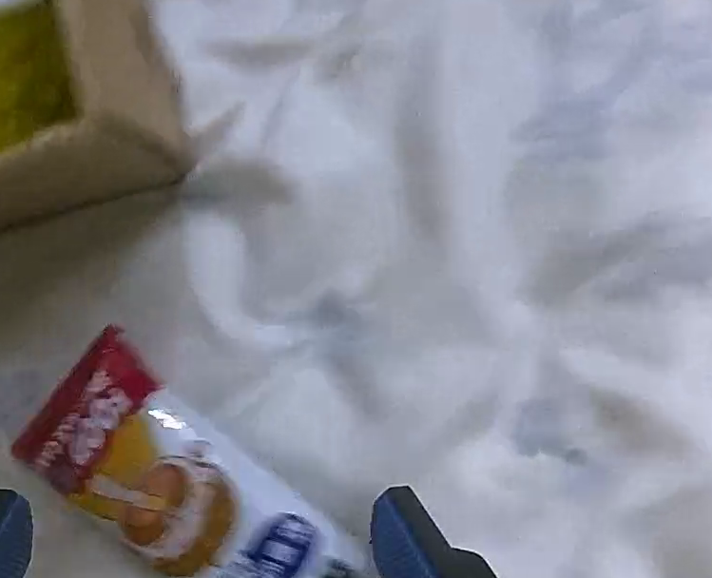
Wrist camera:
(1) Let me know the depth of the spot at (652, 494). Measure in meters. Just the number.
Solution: 0.129
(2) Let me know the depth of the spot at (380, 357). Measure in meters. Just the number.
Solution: 0.139
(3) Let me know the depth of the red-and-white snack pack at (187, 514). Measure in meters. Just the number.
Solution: 0.119
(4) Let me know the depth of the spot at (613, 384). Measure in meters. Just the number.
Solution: 0.136
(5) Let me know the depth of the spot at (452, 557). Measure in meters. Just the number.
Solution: 0.090
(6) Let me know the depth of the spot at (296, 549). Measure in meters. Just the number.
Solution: 0.118
